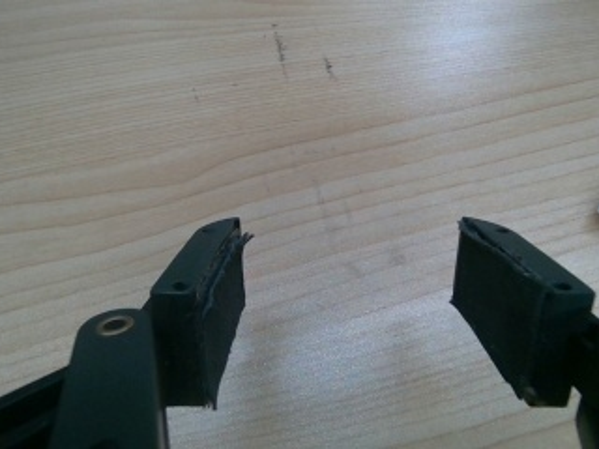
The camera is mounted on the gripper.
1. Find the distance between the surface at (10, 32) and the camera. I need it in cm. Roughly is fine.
21 centimetres
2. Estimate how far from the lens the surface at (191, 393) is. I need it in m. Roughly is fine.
0.07 metres
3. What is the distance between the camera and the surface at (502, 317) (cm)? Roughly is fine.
8 centimetres
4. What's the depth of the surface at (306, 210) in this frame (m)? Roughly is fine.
0.15 metres
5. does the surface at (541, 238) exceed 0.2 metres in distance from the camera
no
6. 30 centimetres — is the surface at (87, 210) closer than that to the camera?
yes
